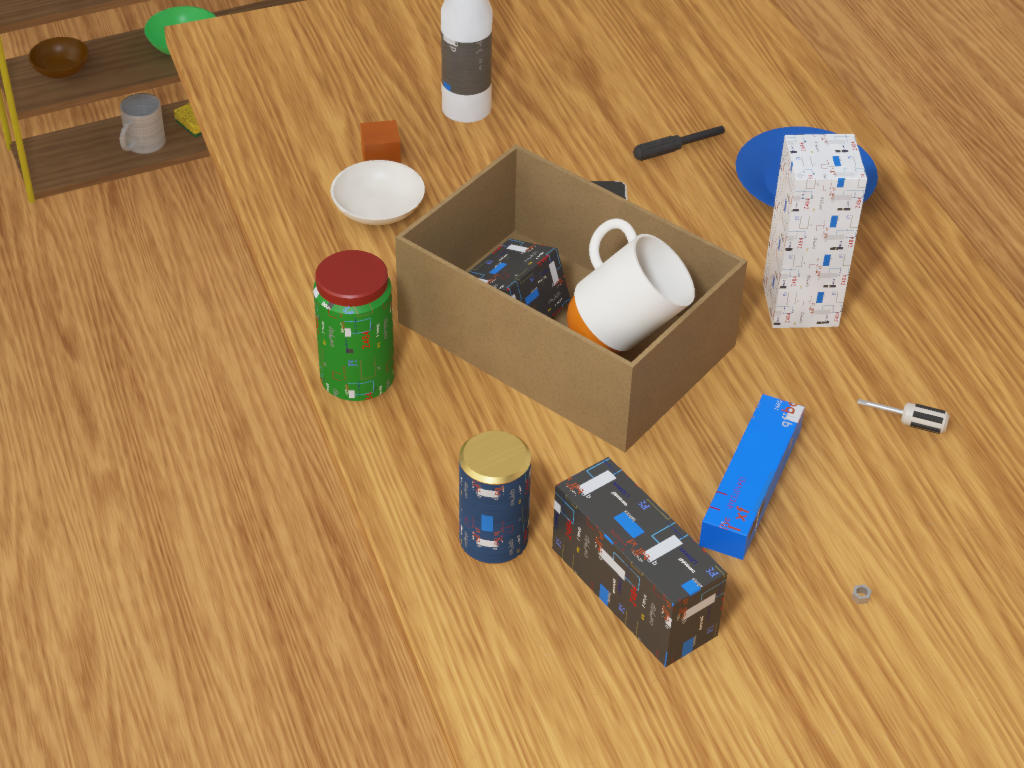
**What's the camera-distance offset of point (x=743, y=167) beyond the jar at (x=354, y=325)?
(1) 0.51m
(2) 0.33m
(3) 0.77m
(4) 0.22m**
(2) 0.33m

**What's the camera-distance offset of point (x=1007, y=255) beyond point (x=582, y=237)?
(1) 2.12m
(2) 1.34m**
(2) 1.34m

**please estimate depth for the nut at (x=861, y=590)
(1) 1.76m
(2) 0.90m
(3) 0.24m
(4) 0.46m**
(1) 1.76m

